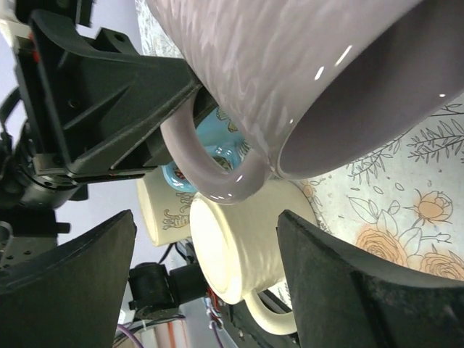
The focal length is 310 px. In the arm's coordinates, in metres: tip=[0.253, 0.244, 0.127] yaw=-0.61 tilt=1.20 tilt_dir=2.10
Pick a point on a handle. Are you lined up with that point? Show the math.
Handle: pixel (226, 186)
Where the gripper would land if lowered vertically: (391, 170)
Error right in the picture ≈ 0.016 m (measured parallel to the ground, though from here the point appears left of the landing spot)
Error up in the picture ≈ 0.024 m (measured parallel to the ground, though from here the point appears below the landing spot)
Picture right, in the arm's axes = (cos(yaw), sin(yaw)) = (cos(-0.61), sin(-0.61)) = (0.820, -0.573)
Picture up, in the arm's axes = (-sin(yaw), cos(yaw)) = (0.573, 0.820)
Move = error right × picture right + error up × picture up = 0.016 × (0.820, -0.573) + 0.024 × (0.573, 0.820) = (0.027, 0.011) m
Goal = tip + move = (0.253, 0.244) + (0.027, 0.011) = (0.280, 0.255) m
Distance to move = √(0.027² + 0.011²) = 0.029 m
Lined up (within 0.02 m)? 0.029 ≥ 0.02, so no
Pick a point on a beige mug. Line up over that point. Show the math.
Beige mug: pixel (164, 203)
Where the gripper would land if lowered vertically: (391, 170)
Error right in the picture ≈ -0.189 m
Error up in the picture ≈ -0.107 m
Picture right, in the arm's axes = (cos(yaw), sin(yaw)) = (cos(-0.61), sin(-0.61)) = (0.820, -0.573)
Picture up, in the arm's axes = (-sin(yaw), cos(yaw)) = (0.573, 0.820)
Move = error right × picture right + error up × picture up = -0.189 × (0.820, -0.573) + (-0.107) × (0.573, 0.820) = (-0.216, 0.021) m
Goal = tip + move = (0.253, 0.244) + (-0.216, 0.021) = (0.037, 0.265) m
Distance to move = √((-0.216)² + 0.021²) = 0.217 m
Lined up before moving (within 0.02 m)? 0.217 ≥ 0.02, so no
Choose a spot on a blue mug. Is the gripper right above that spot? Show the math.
Blue mug: pixel (222, 141)
Where the gripper would land if lowered vertically: (391, 170)
Error right in the picture ≈ -0.175 m
Error up in the picture ≈ -0.037 m (measured parallel to the ground, though from here the point appears above the landing spot)
Picture right, in the arm's axes = (cos(yaw), sin(yaw)) = (cos(-0.61), sin(-0.61)) = (0.820, -0.573)
Picture up, in the arm's axes = (-sin(yaw), cos(yaw)) = (0.573, 0.820)
Move = error right × picture right + error up × picture up = -0.175 × (0.820, -0.573) + (-0.037) × (0.573, 0.820) = (-0.165, 0.070) m
Goal = tip + move = (0.253, 0.244) + (-0.165, 0.070) = (0.088, 0.314) m
Distance to move = √((-0.165)² + 0.070²) = 0.179 m
Lined up (within 0.02 m)? 0.179 ≥ 0.02, so no
